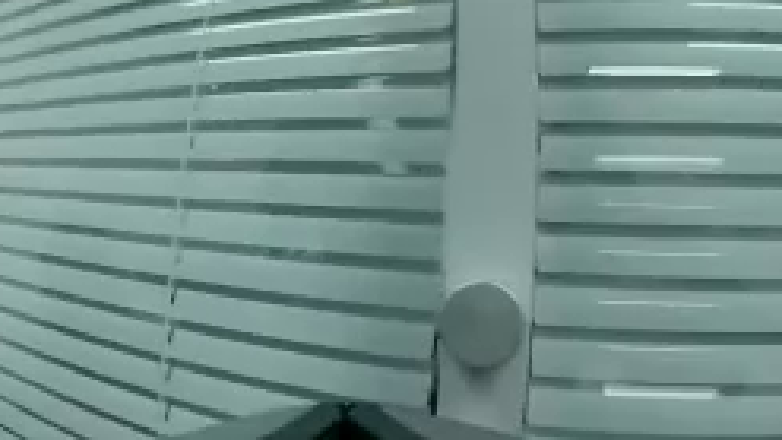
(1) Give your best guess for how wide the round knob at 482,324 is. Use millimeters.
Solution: Close to 31 mm.
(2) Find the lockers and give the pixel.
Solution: I'd need a view that shows the lockers, and this one doesn't.
